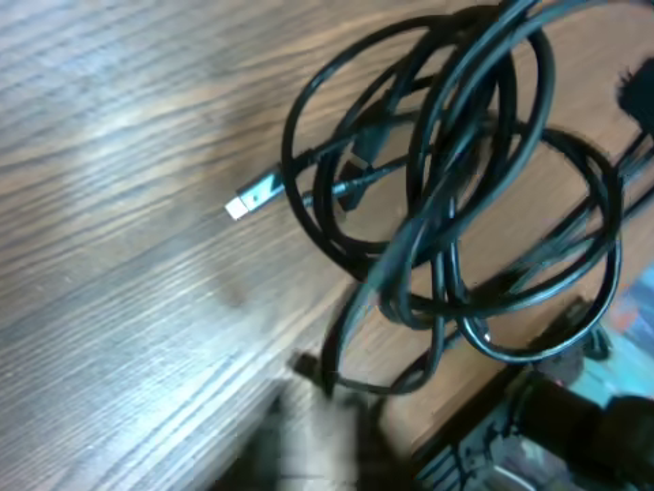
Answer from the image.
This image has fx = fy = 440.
<question>Let me know the depth of the point at 379,381. Answer in cm. Number only.</question>
<answer>37.6</answer>
<question>The point at 15,251 vs the point at 480,420, which is nearer the lens?</question>
<answer>point at 15,251</answer>
<question>Where along the depth axis is the point at 300,353, counting from the camera, in cm? Number only.</question>
<answer>32.6</answer>
<question>I need to know which of the point at 414,363 and the point at 160,261 is farther from the camera.</question>
<answer>point at 414,363</answer>
<question>Give me the range from the camera to the point at 383,149. Answer in cm. Number only.</question>
<answer>32.5</answer>
